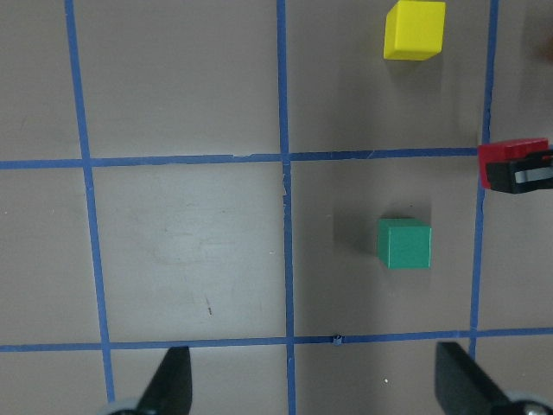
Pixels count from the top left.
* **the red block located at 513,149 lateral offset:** 8.6 inches to the right.
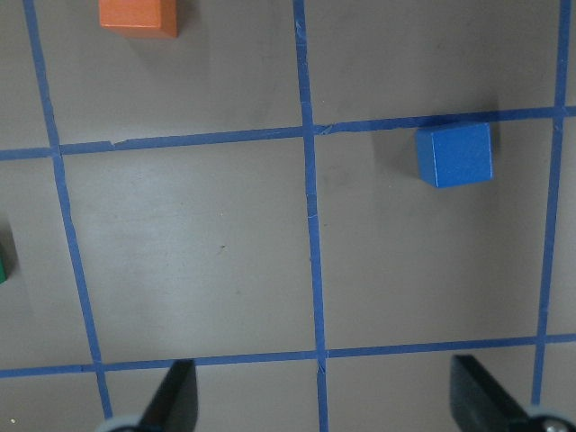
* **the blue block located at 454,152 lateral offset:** 4.9 inches to the right.
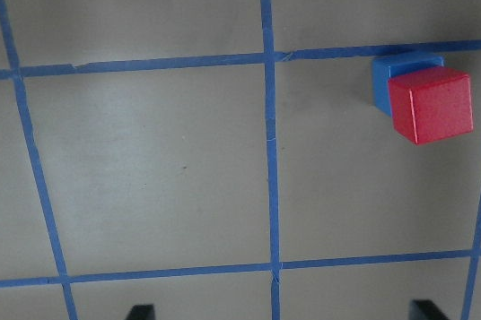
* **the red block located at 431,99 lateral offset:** 5.1 inches to the right.
